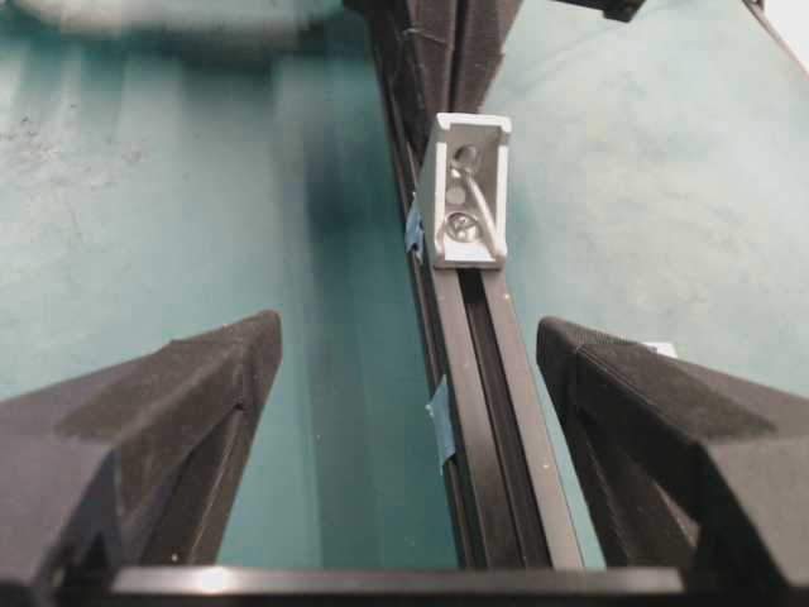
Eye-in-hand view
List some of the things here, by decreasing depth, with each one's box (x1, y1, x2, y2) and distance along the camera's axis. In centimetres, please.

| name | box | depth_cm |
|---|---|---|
| blue tape piece | [406, 201, 425, 263] | 22.1 |
| silver metal bracket | [416, 113, 512, 268] | 21.3 |
| blue tape piece | [426, 377, 456, 470] | 18.9 |

